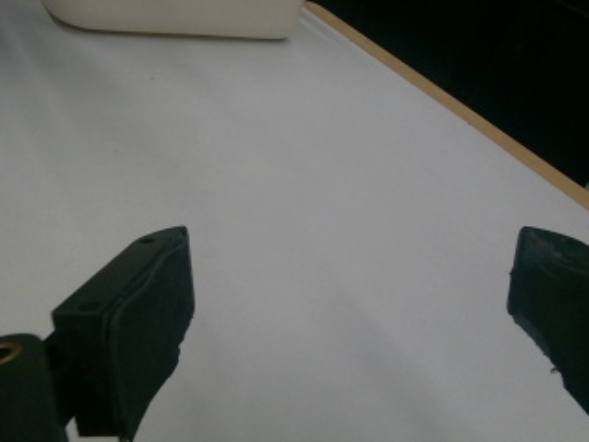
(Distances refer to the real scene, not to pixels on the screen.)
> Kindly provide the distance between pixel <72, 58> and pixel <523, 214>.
I'd say 0.373 m.
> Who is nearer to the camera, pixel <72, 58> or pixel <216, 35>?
Pixel <72, 58> is the nearer one.
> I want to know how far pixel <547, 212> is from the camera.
I'd estimate 0.330 m.
